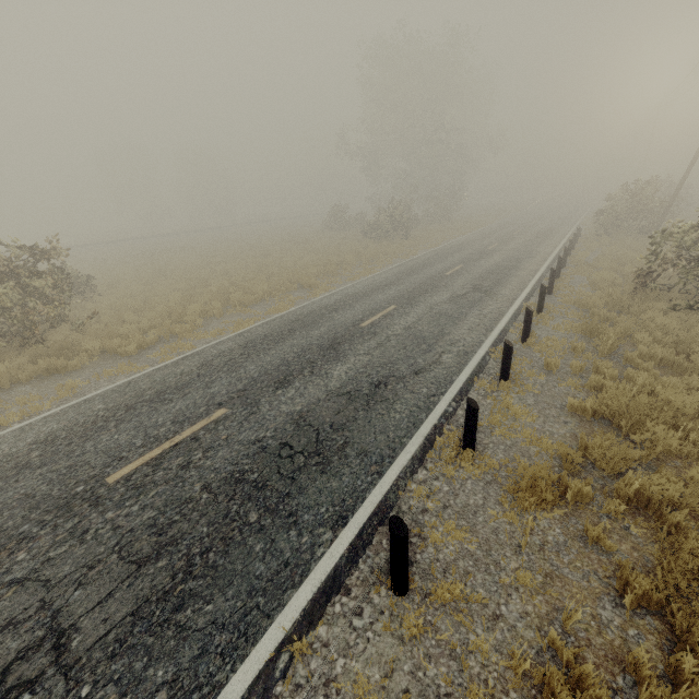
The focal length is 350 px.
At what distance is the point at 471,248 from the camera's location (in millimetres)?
22391

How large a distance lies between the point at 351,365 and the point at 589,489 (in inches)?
204

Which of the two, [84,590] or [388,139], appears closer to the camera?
[84,590]

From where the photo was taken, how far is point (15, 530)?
15.4 ft

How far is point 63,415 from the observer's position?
7.41 m

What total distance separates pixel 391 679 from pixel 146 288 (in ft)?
61.9

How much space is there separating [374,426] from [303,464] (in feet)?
4.91

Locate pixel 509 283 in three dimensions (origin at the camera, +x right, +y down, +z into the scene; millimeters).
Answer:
(6649, -2746, 14523)

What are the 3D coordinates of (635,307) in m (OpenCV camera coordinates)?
(8.80, -1.30, 10.77)

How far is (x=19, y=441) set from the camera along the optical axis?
21.7 feet

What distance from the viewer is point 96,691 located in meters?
3.11

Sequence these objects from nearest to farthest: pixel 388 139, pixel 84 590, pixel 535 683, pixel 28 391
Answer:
pixel 535 683
pixel 84 590
pixel 28 391
pixel 388 139

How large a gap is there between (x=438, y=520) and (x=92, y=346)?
11415mm

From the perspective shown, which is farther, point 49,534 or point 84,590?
point 49,534

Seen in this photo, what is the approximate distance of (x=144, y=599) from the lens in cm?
380

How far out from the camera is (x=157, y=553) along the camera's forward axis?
4273 millimetres

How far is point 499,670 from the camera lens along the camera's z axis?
315 cm

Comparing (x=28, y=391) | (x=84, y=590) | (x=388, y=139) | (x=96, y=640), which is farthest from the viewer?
(x=388, y=139)

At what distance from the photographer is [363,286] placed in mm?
15562

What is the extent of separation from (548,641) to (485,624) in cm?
57

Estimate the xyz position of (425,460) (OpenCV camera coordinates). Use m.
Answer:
(1.24, 1.82, 5.73)
